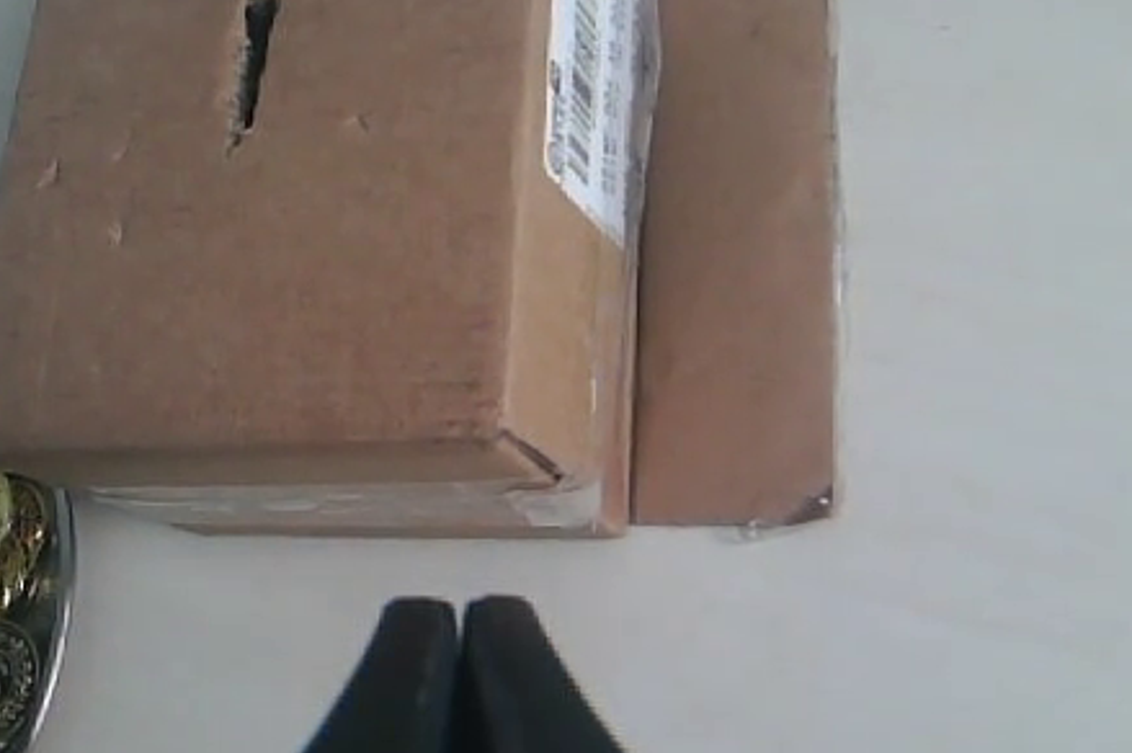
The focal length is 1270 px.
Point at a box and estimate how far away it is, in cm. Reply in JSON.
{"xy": [305, 158], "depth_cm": 27.4}
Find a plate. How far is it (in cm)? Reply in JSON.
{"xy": [47, 625], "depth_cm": 37.3}
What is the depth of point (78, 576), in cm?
38.2
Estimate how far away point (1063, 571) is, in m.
0.291
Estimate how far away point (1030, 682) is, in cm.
28.5
